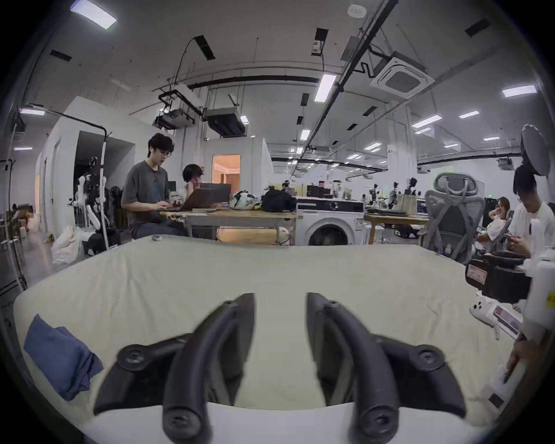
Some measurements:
The camera's distance to the spot at (240, 87) comes out to 15.4 feet.
Relative to the camera, the spot at (354, 159) is deeper than the spot at (192, 112) by 11.0 feet.
The spot at (354, 159) and the spot at (307, 238) are 27.4 feet apart.
In camera coordinates, the spot at (155, 148) has a depth of 3.4 feet.
Of the spot at (307, 238) and the spot at (202, 212), the camera is closer to the spot at (202, 212).
Seen from the camera, the spot at (288, 125) lies at a depth of 23.8 feet.
